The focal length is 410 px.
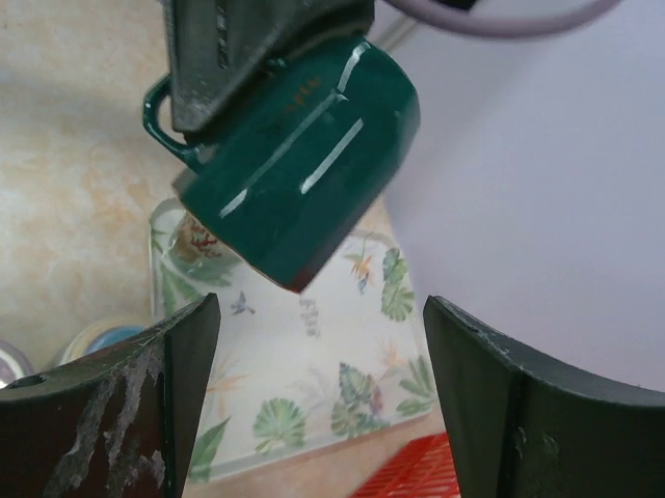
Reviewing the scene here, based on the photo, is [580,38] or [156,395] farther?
[580,38]

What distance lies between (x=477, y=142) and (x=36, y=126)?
0.61 meters

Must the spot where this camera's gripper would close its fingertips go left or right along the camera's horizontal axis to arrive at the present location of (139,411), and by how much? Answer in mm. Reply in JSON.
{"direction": "left", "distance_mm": 37}

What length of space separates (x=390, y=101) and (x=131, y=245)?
0.35 metres

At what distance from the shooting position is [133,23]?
54.7 cm

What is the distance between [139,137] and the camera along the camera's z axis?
0.49 meters

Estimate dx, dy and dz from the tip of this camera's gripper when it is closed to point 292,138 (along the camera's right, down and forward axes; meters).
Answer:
(-0.013, -0.069, 0.026)

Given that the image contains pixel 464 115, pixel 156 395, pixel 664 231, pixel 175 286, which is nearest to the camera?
pixel 156 395

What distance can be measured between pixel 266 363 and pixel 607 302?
449mm

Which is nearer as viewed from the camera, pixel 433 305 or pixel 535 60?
pixel 433 305

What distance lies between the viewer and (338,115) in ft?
0.58

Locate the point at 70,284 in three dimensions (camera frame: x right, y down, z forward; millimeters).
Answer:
(-247, 31, 380)

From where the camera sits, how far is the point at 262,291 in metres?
0.52

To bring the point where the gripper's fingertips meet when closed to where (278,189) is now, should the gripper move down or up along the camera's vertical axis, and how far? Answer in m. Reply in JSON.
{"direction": "up", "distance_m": 0.047}

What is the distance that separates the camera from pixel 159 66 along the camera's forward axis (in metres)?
0.55

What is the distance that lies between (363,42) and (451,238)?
553 mm

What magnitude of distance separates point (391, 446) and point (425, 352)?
180mm

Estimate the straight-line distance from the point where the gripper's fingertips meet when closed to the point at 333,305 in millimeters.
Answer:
444

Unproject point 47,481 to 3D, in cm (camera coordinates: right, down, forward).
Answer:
(-4.3, 3.5, 6.1)

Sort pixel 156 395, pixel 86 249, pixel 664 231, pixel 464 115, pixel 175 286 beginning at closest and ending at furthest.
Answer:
pixel 156 395 < pixel 86 249 < pixel 175 286 < pixel 664 231 < pixel 464 115

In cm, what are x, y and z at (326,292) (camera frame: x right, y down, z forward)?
(-0.8, 5.8, 59.2)

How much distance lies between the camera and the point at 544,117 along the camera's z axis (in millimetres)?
607

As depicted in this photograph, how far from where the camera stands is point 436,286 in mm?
713

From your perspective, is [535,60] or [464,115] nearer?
[535,60]

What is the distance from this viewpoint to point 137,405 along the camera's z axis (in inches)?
3.32

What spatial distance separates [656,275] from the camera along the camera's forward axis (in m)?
0.50

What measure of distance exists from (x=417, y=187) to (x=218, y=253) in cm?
46.3
